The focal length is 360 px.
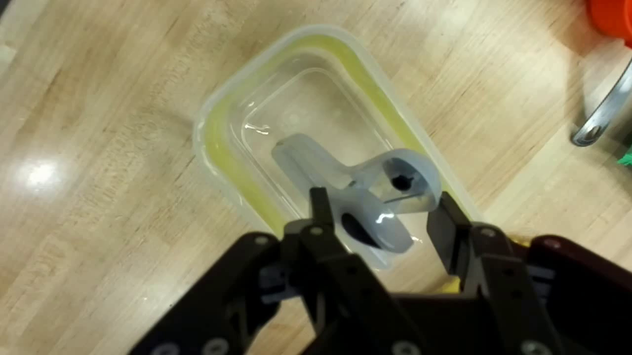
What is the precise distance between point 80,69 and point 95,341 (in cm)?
21.8

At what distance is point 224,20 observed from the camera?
245 millimetres

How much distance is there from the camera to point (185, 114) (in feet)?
0.85

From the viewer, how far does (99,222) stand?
27.4 centimetres

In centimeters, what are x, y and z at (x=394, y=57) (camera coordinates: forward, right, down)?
(26.1, 5.6, -8.7)

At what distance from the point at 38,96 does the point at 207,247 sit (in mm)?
156

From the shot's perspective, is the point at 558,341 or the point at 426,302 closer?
the point at 558,341

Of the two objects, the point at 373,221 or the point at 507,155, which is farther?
the point at 507,155

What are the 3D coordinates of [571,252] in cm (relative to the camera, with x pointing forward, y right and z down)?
(11.4, 8.0, 2.4)

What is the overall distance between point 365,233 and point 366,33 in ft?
0.51

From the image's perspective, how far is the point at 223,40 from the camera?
0.25 m

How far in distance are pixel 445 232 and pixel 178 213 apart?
8.02 inches

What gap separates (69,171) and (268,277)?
0.736 feet

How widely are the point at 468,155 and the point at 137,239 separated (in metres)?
0.27

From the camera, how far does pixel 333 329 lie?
0.09 meters

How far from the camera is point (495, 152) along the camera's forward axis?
289 mm

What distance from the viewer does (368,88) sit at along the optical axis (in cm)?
26.5

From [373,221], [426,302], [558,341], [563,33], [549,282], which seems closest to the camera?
[558,341]

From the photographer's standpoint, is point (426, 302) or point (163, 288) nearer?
point (426, 302)

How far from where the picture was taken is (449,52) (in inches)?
10.40

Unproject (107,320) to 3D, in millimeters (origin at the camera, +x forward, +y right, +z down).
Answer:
(297, -171, 117)

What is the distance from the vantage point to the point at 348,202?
0.557ft

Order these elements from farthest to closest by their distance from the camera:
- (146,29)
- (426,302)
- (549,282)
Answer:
(146,29), (549,282), (426,302)
